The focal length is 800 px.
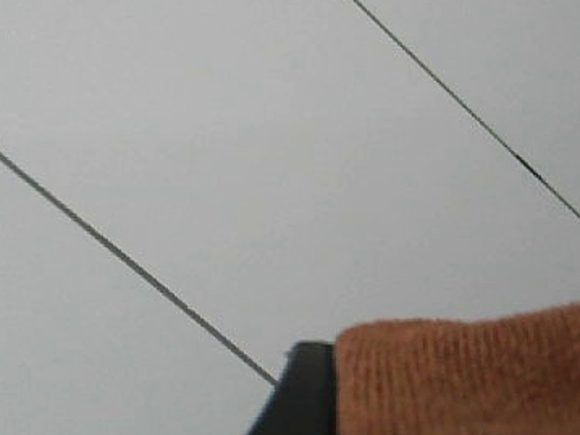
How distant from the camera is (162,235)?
83.5 centimetres

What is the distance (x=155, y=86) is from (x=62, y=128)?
99 millimetres

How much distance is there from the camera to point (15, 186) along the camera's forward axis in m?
0.80

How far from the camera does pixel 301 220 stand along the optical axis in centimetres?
86.1

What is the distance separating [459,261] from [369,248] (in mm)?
110

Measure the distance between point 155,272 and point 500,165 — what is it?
0.40m

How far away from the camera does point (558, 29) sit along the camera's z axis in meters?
0.88

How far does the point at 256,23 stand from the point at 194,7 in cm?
6.3

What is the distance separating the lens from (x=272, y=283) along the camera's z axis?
2.851ft

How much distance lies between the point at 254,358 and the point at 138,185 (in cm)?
22.7

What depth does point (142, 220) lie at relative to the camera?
82.8 cm

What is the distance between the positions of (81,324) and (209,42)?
31.4 cm

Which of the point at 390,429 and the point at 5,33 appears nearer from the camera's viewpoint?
the point at 390,429

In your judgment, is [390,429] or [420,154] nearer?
[390,429]

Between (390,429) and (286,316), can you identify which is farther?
(286,316)

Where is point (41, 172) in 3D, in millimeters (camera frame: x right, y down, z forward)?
(-244, -45, 803)

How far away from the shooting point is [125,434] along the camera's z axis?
0.86 meters

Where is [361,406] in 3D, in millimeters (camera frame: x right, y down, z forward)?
(9, 23, 96)

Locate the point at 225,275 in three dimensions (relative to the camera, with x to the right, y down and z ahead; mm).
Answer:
(-68, 62, 857)

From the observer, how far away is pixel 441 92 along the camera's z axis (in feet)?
2.83

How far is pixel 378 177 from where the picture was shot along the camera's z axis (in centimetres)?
86.8
